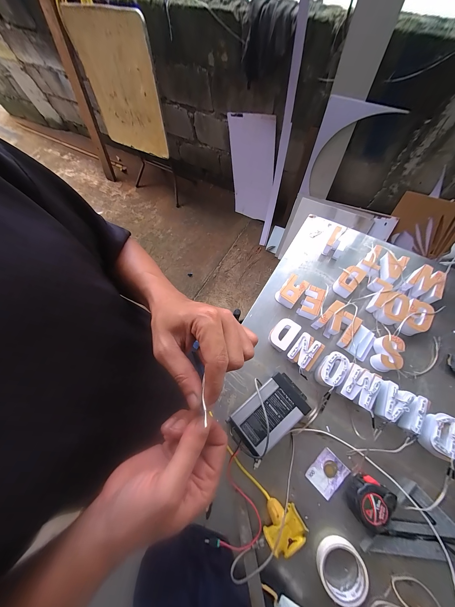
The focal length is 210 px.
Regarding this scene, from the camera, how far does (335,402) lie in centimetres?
54.8

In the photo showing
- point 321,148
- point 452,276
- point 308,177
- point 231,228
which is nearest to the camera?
point 452,276

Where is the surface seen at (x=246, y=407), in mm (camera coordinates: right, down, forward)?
(47, 254, 511)

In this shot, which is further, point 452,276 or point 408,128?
point 408,128

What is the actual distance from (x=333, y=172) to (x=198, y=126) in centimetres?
103.0

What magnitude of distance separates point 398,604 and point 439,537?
154 mm

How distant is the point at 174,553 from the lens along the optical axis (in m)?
0.451

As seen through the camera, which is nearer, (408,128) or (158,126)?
(408,128)

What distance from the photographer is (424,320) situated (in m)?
0.559

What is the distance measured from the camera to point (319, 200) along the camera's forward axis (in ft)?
4.486

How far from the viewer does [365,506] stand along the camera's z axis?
17.60 inches

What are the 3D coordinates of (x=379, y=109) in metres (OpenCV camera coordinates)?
(0.686, -0.874, 0.948)

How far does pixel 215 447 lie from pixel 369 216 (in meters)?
1.553

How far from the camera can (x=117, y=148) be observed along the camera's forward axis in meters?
2.156

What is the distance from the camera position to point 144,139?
1547mm

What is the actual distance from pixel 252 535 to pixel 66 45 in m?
2.914

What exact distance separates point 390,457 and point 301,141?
157.0 centimetres

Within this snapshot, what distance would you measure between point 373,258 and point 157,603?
0.948 m

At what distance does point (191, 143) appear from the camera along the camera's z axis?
173.5cm

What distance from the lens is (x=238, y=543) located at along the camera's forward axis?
1.489ft

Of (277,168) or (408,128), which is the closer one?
(408,128)

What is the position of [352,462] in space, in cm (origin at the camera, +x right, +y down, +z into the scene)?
(29.7, 37.8, 49.8)

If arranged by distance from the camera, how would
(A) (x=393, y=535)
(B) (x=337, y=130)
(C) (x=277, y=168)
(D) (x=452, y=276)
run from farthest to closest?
(C) (x=277, y=168), (B) (x=337, y=130), (D) (x=452, y=276), (A) (x=393, y=535)
